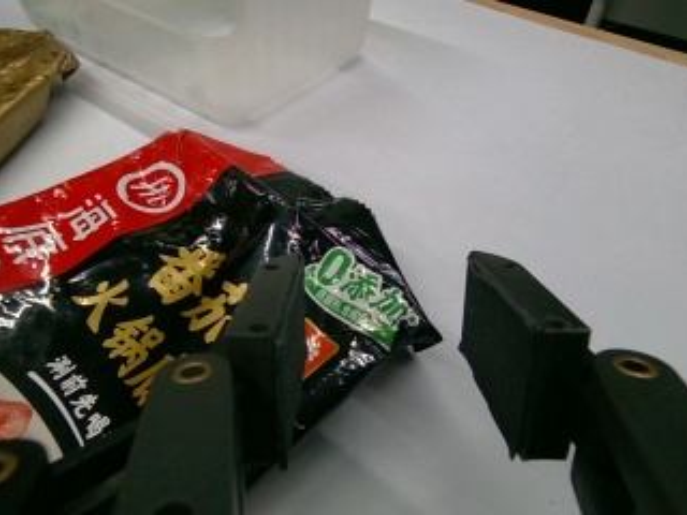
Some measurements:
Q: Estimate how far from the lens pixel (155,226) is. Answer in millimetres. No need to be exact. Format: JSON
A: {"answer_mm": 169}
Q: Please report the distance between the lens and pixel (484,76). Answer in millimetres. No need to be exact. Format: JSON
A: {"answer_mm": 306}
Q: Which of these is closer to the viewer: pixel (557,451) or pixel (20,76)? Format: JSON
A: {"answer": "pixel (557,451)"}
Q: what is distance of pixel (247,376) to the camera
Answer in millimetres. No need to be exact. Format: JSON
A: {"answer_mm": 74}
